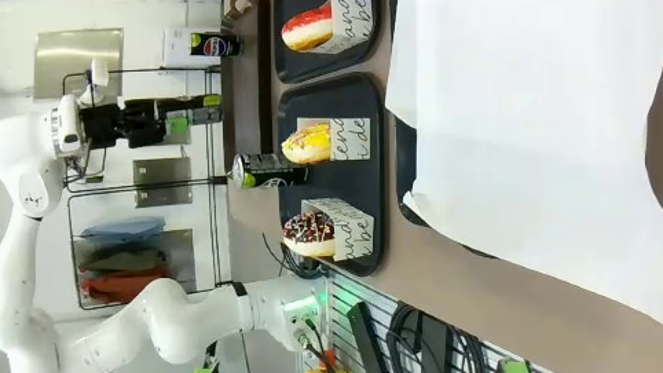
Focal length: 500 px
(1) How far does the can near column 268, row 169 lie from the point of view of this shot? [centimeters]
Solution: 74.7
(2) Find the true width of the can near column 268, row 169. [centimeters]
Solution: 5.1
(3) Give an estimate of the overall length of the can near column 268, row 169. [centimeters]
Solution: 12.0
